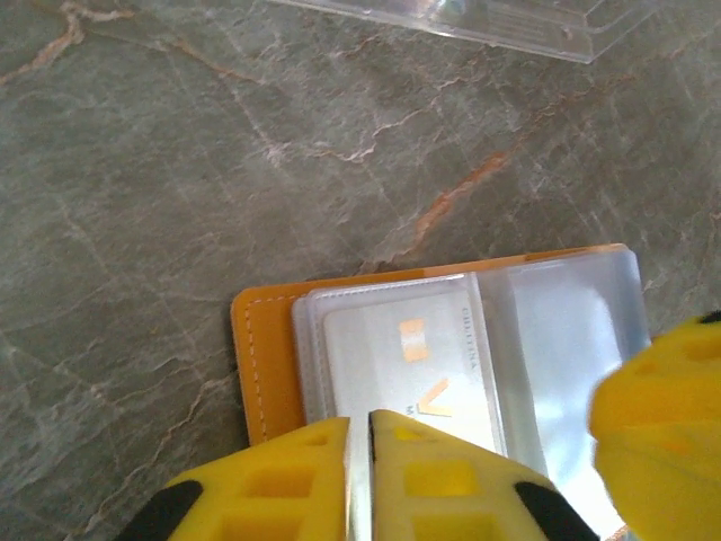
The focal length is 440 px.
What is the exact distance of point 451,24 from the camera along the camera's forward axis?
6.19 inches

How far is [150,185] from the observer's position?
10.3 centimetres

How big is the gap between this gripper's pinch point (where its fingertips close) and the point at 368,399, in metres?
0.021

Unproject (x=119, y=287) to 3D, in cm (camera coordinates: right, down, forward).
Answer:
(-5.2, 0.4, 9.7)

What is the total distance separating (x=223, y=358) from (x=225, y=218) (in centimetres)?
3.5

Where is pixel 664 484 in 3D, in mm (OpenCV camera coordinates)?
(57, 39, 81)

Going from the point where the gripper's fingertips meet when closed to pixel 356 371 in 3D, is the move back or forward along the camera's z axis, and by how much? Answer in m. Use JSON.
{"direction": "forward", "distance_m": 0.020}

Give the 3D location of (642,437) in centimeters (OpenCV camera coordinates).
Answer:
(5.7, 3.3, 8.7)

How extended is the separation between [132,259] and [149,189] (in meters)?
0.017

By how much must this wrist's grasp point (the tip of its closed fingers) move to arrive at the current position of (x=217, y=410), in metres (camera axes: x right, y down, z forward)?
(-0.033, -0.002, 0.010)

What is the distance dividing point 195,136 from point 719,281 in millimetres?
263

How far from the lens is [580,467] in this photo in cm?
14.9

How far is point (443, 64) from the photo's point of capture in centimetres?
15.5

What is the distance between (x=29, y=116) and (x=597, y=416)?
0.147 meters

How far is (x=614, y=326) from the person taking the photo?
6.63 inches

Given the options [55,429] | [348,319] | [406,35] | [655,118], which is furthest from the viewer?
[655,118]

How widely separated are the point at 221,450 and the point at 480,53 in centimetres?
15.8

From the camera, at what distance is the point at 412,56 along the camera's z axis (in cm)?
14.8

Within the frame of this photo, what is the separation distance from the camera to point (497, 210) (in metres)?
0.158

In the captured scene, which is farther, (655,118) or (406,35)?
(655,118)

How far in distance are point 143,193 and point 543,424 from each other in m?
0.136

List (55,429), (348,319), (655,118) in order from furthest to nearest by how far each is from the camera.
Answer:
(655,118) → (348,319) → (55,429)

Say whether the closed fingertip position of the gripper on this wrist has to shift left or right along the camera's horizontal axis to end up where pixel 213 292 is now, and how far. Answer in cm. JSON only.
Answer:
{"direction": "left", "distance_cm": 3.5}

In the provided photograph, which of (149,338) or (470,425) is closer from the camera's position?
(149,338)

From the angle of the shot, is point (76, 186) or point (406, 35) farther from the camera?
point (406, 35)

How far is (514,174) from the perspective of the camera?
0.540ft

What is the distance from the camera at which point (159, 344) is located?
0.100 meters
